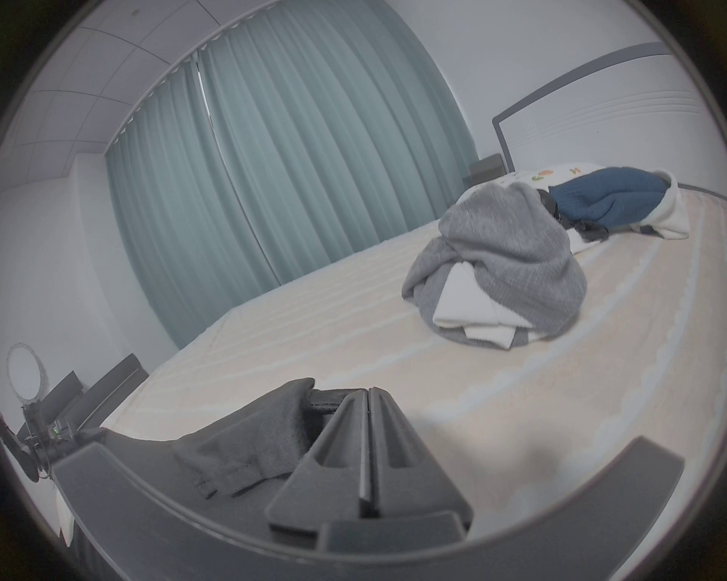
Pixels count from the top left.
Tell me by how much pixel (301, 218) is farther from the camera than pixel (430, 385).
My estimate is 112.0 cm.
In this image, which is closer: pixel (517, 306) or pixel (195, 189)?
It looks like pixel (517, 306) is nearer.
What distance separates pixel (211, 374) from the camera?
Pixel (211, 374) sits about 33.0 cm away.
